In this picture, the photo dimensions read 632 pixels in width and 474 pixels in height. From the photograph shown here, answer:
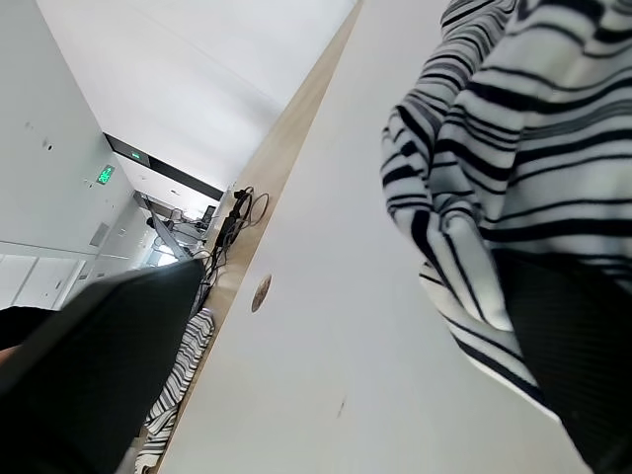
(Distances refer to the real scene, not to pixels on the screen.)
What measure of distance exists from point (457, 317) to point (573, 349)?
1.09 inches

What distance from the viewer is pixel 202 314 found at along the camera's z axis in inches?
23.08

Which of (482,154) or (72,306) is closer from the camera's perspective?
(72,306)

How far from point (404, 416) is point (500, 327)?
0.074m

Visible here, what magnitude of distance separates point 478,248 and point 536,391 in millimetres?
41

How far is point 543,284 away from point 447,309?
25 millimetres

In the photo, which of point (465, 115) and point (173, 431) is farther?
point (173, 431)

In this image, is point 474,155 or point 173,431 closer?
point 474,155

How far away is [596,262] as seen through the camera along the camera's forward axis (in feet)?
0.240

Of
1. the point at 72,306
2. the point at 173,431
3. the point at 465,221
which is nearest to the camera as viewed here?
the point at 72,306

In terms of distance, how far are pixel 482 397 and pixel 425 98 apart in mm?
106

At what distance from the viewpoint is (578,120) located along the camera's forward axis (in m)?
0.088

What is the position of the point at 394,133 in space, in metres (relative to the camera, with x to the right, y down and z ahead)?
(0.024, -0.042, 0.104)

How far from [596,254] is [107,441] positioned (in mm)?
115

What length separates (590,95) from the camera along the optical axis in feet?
0.287

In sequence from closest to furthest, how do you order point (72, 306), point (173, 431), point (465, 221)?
1. point (72, 306)
2. point (465, 221)
3. point (173, 431)

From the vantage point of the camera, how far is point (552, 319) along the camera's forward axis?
0.193 feet

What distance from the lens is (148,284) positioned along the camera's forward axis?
0.219 ft

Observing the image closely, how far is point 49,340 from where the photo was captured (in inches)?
1.91

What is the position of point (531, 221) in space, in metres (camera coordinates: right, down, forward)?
(0.060, -0.009, 0.087)

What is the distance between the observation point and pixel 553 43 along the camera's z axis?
86 mm

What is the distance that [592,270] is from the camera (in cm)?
6.2

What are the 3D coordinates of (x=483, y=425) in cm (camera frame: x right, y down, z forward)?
(5.1, 5.6, 9.8)
